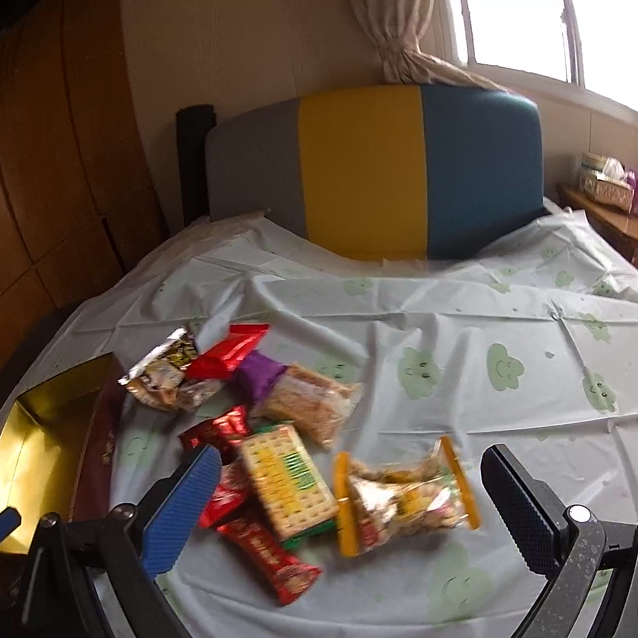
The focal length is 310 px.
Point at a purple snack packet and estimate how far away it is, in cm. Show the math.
Pixel: (258, 371)
Endpoints: (245, 391), (268, 357)
Size in pixels = sqrt((268 - 245)**2 + (391 - 357)**2) = 41 px
Real size ~ 4.1 cm
Distance from the camera = focal length * real size / size in pixels = 310 * 4.1 / 41 = 31.0 cm
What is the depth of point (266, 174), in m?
0.839
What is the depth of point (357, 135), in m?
0.734
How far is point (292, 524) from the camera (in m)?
0.188
